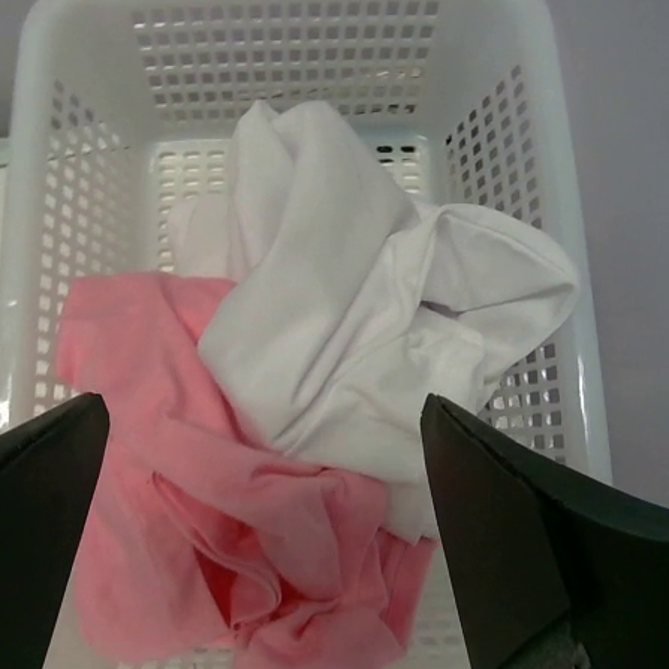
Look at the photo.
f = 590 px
The gripper's remaining advance to be level with the white lattice basket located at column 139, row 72 is 0.25 m.
Distance from the claw tips to the white cloth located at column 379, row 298 is estimated at 0.12 m.
I need to move sideways to line up with the white lattice basket, and the move is 0.08 m to the left.
